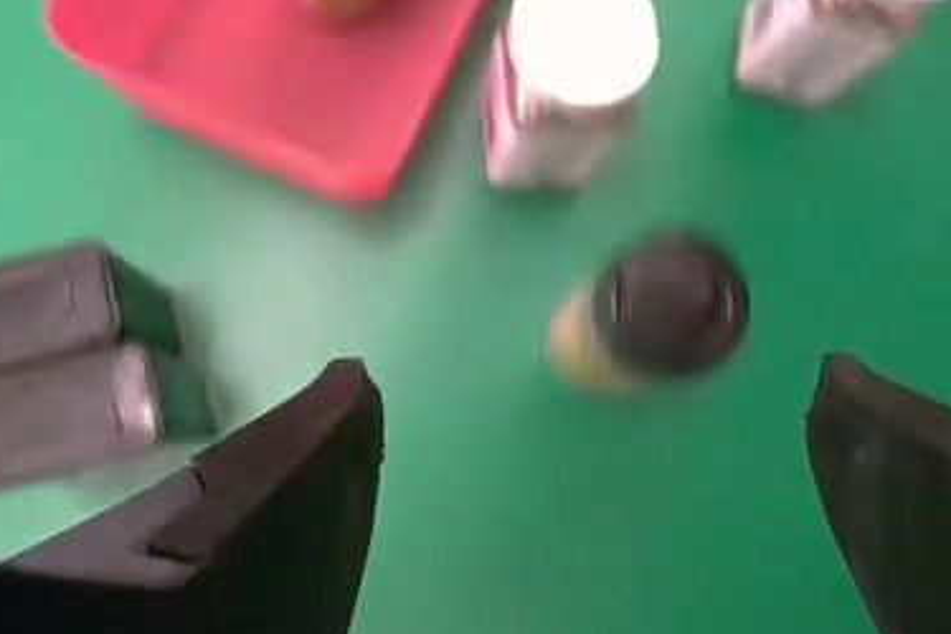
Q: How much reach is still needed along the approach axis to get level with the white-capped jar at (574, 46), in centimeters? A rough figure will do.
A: About 16 centimeters.
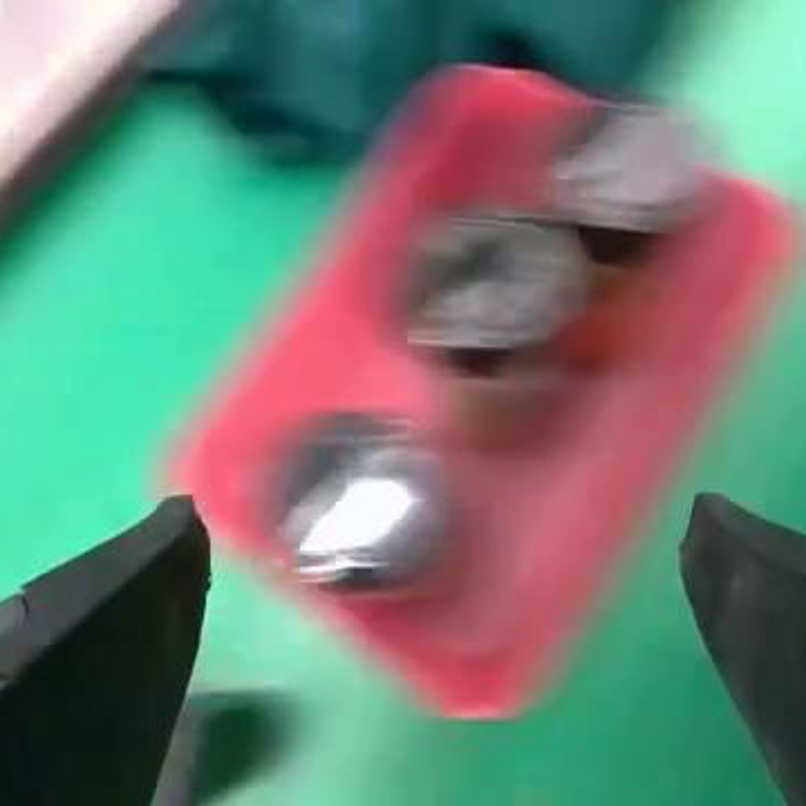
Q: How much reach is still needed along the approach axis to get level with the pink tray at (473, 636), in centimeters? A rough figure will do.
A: About 12 centimeters.
